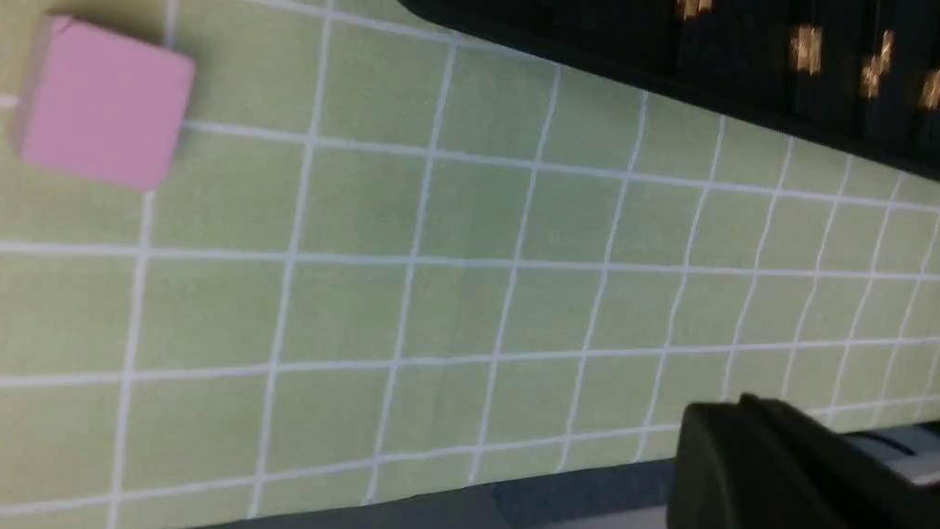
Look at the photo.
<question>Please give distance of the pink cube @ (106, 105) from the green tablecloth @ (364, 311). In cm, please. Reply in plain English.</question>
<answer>I'd say 12.5 centimeters.</answer>
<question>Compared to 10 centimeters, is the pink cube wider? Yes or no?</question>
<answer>no</answer>
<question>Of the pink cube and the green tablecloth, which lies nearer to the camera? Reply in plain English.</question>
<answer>Looks like the pink cube.</answer>
